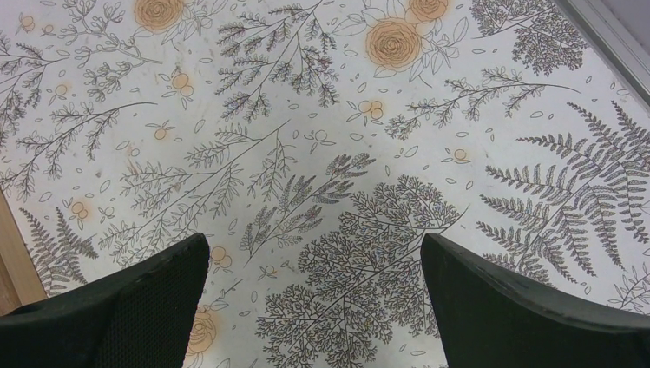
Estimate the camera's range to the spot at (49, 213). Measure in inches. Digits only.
10.3
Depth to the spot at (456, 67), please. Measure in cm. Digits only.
26.7
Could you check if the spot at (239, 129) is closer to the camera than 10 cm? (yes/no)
No
